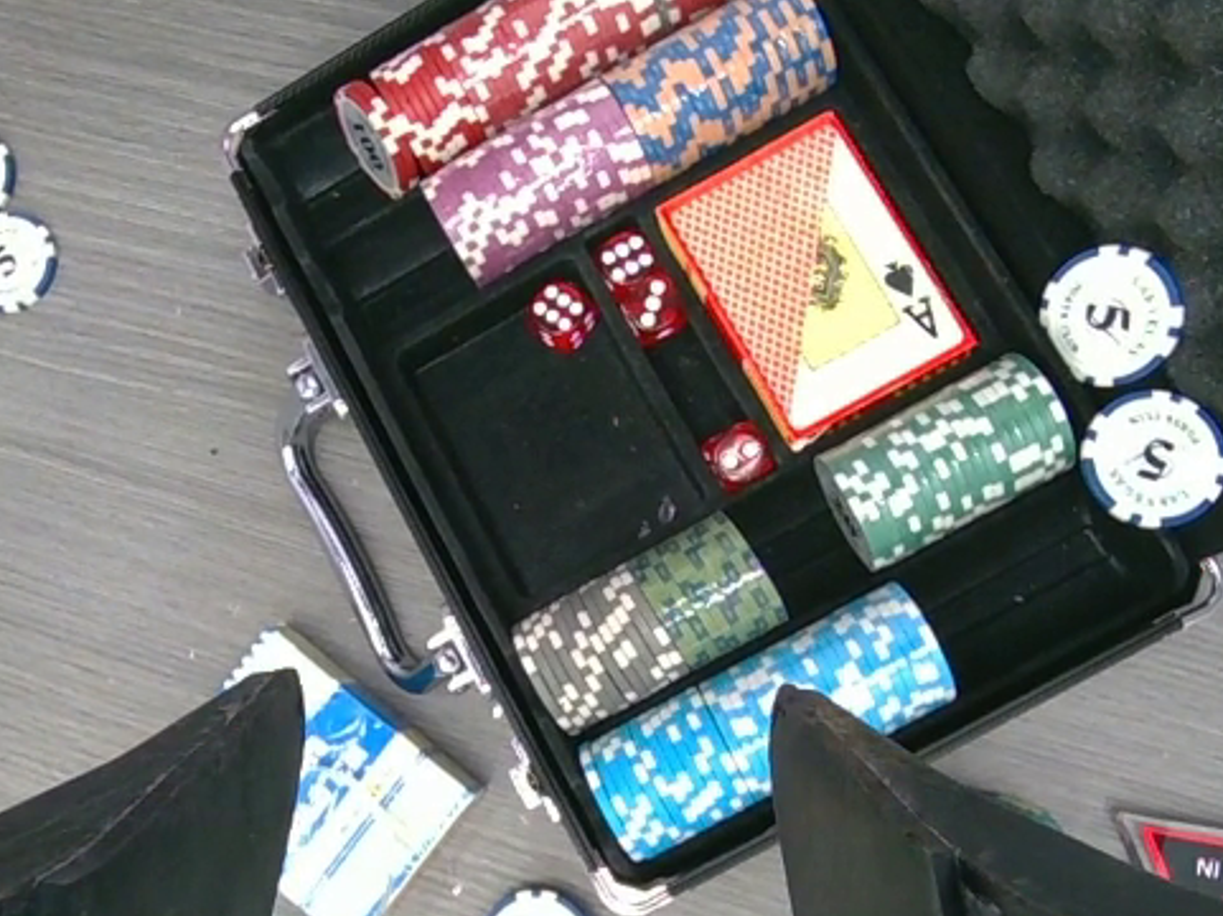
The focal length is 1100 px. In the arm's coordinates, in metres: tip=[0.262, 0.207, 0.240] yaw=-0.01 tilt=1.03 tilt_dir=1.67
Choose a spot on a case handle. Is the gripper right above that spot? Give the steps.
Case handle: pixel (413, 670)
Spot straight below the gripper: (643, 729)
Offset right in the picture ≈ -0.081 m
Offset up in the picture ≈ 0.019 m
Picture right, in the arm's axes = (cos(yaw), sin(yaw)) = (cos(-0.01), sin(-0.01)) = (1.000, -0.010)
Picture up, in the arm's axes = (-sin(yaw), cos(yaw)) = (0.010, 1.000)
Move = offset right × picture right + offset up × picture up = -0.081 × (1.000, -0.010) + 0.019 × (0.010, 1.000) = (-0.081, 0.020) m
New position = tip + move = (0.262, 0.207) + (-0.081, 0.020) = (0.181, 0.227) m
Distance to move = √((-0.081)² + 0.020²) = 0.083 m
Lined up (within 0.02 m)? 0.083 ≥ 0.02, so no
